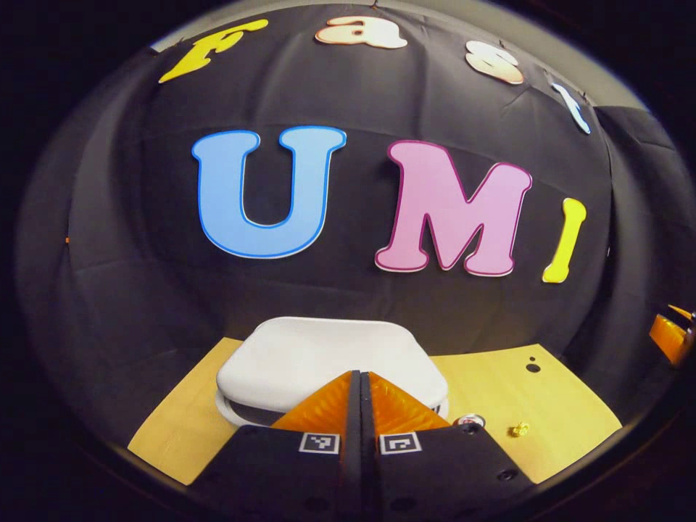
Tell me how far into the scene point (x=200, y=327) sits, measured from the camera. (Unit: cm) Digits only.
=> 56.5
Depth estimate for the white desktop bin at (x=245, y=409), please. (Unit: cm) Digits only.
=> 14.2
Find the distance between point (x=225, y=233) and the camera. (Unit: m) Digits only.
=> 0.437
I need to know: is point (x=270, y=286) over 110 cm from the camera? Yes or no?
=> No
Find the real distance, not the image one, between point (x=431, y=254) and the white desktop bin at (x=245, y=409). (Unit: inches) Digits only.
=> 17.8
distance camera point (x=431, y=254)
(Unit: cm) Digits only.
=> 47.3
